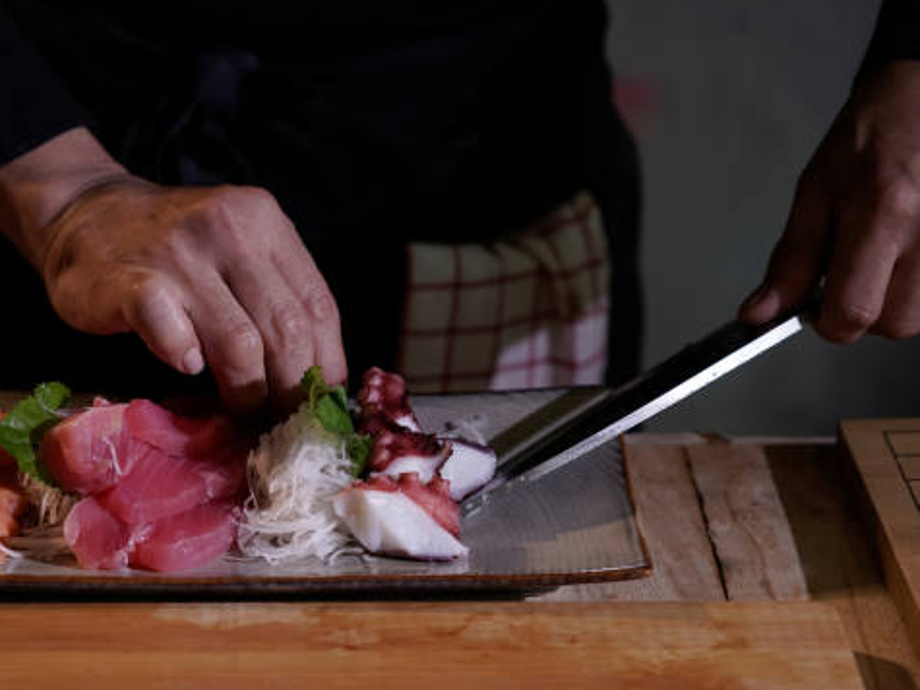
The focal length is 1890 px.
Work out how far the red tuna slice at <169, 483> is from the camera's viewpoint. As far as I can tell, the red tuna slice at <169, 483> is 823 millimeters from the camera.
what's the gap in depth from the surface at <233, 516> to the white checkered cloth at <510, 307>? The white checkered cloth at <510, 307> sits deeper in the scene than the surface at <233, 516>, by 230 millimeters.
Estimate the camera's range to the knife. From the lens, the knife is about 825 millimeters away.
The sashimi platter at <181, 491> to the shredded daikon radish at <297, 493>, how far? The actual distance between the sashimi platter at <181, 491> and the shredded daikon radish at <297, 493> is close to 53 millimeters.
